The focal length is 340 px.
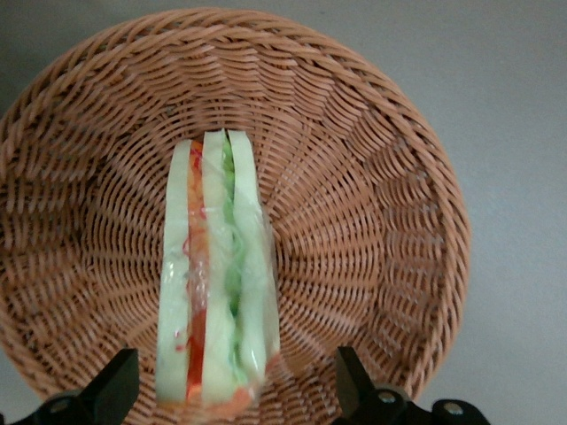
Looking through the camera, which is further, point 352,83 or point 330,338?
point 330,338

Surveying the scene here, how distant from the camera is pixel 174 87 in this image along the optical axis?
0.212 m

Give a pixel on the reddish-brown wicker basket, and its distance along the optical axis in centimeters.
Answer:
(382, 176), 22.1 centimeters

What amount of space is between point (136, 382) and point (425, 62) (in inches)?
9.75

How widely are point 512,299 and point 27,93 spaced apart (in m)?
0.349

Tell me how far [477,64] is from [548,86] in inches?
2.03

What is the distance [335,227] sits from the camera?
238mm

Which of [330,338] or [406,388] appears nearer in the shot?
[406,388]

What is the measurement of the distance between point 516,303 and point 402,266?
110 mm

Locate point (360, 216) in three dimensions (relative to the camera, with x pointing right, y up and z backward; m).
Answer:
(0.051, 0.000, -0.237)

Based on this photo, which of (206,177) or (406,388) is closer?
(206,177)

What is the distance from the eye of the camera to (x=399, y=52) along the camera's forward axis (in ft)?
0.747

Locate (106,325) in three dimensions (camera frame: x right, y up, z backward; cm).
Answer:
(-13.3, -8.1, -25.4)

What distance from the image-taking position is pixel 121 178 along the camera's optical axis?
0.235 meters

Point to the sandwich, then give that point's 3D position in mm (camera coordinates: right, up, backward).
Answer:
(217, 274), at (-31, -26, -154)

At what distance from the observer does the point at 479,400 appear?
284 mm

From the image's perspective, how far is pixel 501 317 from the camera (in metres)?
0.268

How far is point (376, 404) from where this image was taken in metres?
0.101

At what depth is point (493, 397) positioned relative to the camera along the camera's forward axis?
28.3 centimetres
